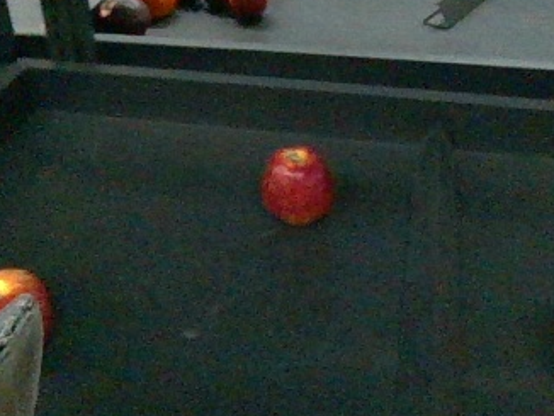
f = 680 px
Q: Which is the more distant of the spot at pixel x=425, y=145 and the spot at pixel x=347, y=286?
A: The spot at pixel x=425, y=145.
Q: Which is closest to the camera between the apples at x=298, y=184 and the spot at pixel x=318, y=359?
A: The spot at pixel x=318, y=359.
Q: The spot at pixel x=339, y=255 — depth? In inches, please. No need to be exact.
A: ~29 inches.
